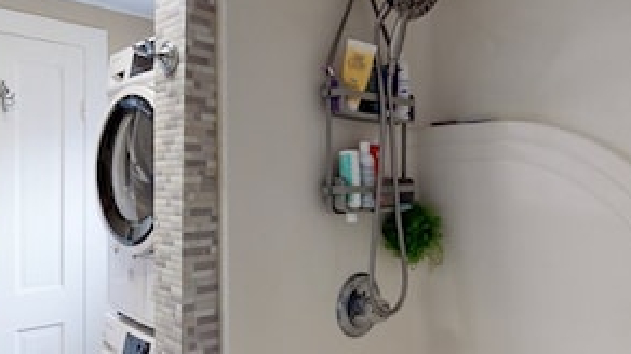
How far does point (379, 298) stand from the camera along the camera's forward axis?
1.46m

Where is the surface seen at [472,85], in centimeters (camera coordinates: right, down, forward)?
(52, -30, 164)

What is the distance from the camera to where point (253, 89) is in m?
1.24

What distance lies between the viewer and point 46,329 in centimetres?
266

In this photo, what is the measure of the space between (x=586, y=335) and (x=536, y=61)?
81cm

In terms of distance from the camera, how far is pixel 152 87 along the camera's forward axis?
4.78 ft

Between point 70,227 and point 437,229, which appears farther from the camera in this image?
point 70,227

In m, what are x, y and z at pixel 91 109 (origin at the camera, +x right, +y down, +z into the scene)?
(-1.19, -0.36, 2.83)

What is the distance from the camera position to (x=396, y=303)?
62.2 inches

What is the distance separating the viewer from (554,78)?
1.44 metres

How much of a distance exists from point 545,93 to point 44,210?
2.45 meters

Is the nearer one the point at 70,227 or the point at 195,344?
the point at 195,344

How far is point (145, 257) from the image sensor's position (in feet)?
5.01

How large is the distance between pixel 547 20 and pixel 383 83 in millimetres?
528

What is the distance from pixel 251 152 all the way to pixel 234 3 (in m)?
0.35

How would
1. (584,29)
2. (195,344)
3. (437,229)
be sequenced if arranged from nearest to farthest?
(195,344) → (584,29) → (437,229)

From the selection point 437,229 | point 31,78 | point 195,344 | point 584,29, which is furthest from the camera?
point 31,78

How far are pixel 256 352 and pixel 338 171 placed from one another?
0.51 m

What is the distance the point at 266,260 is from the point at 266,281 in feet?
0.18

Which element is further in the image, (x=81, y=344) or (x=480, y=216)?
(x=81, y=344)

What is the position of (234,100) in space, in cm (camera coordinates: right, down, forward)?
(-18, -18, 121)

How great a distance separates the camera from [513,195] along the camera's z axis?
150 cm

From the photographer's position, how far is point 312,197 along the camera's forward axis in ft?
4.46
